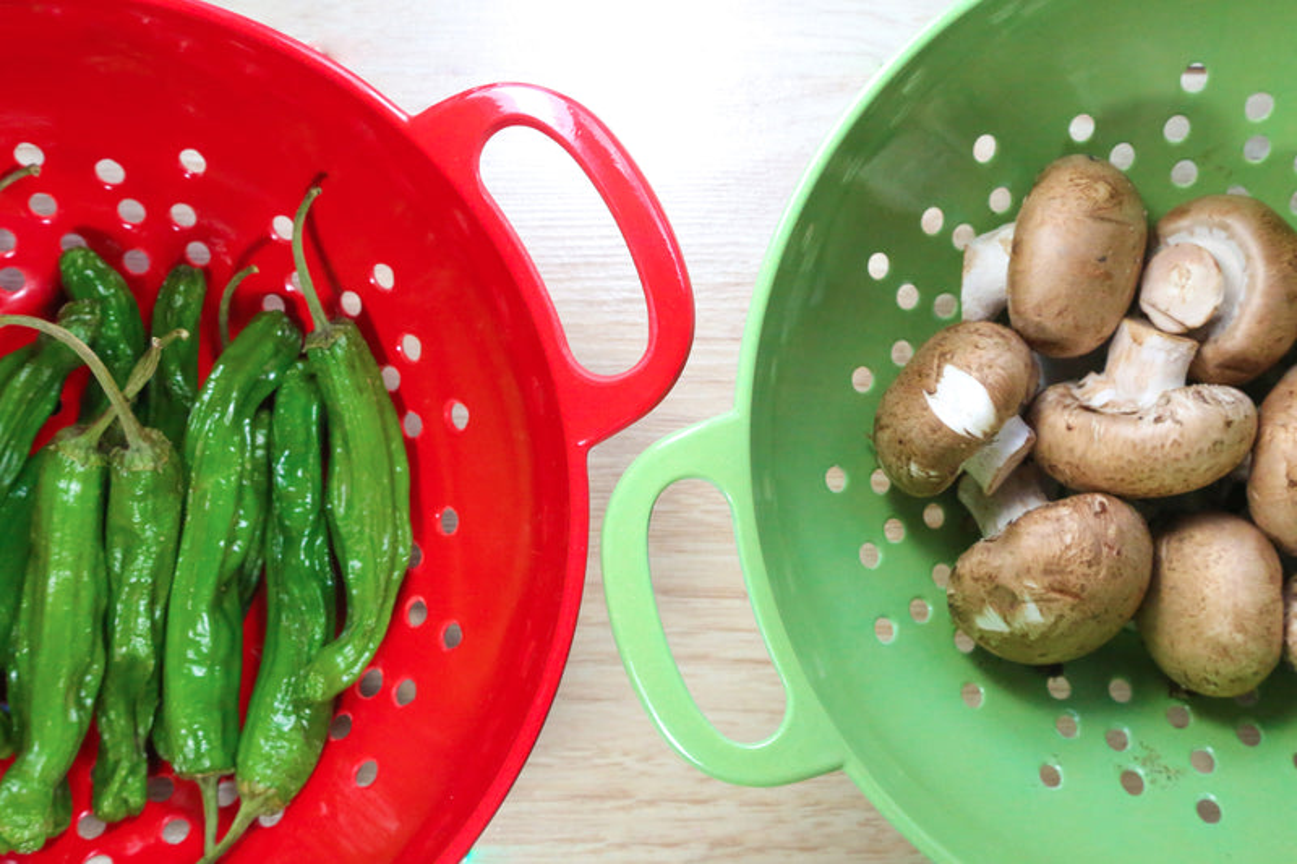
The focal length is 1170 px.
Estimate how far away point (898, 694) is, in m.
0.243
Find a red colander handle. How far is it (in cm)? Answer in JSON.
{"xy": [628, 213], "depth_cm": 20.8}
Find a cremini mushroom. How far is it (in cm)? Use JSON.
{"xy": [1142, 422], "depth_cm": 22.0}
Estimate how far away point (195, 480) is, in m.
0.248
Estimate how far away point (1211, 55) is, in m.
0.239
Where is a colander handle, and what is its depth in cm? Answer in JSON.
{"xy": [649, 637], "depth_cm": 20.5}
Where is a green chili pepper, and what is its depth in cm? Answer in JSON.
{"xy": [203, 560], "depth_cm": 24.8}
